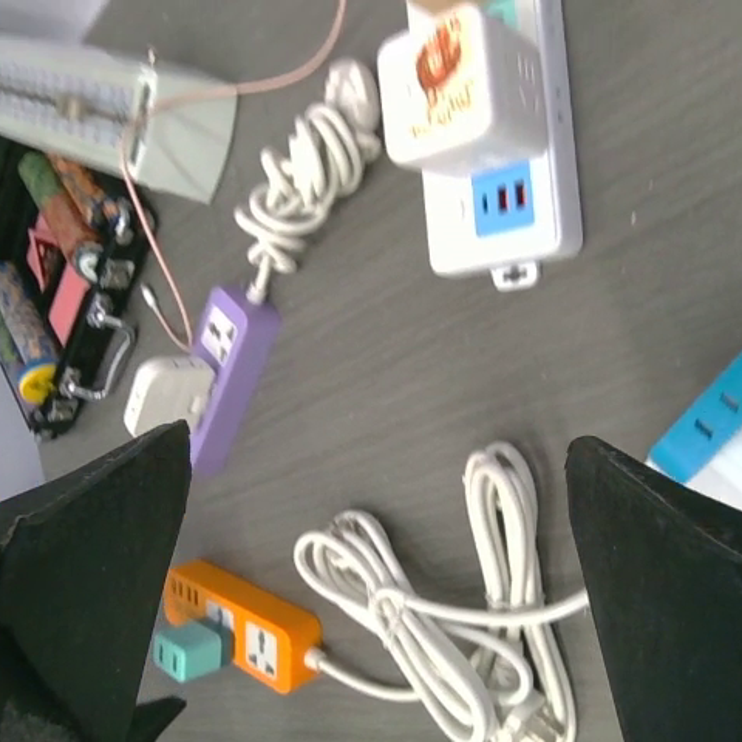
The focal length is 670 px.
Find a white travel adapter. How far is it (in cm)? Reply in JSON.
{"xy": [459, 70], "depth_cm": 27.8}
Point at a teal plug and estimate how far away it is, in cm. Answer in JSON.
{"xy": [190, 648], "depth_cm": 47.8}
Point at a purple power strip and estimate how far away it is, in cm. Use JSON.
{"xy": [241, 323], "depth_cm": 47.5}
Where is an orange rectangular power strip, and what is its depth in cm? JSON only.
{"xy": [272, 626], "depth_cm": 47.4}
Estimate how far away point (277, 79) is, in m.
0.479
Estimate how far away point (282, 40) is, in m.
0.474
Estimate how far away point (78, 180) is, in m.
0.604
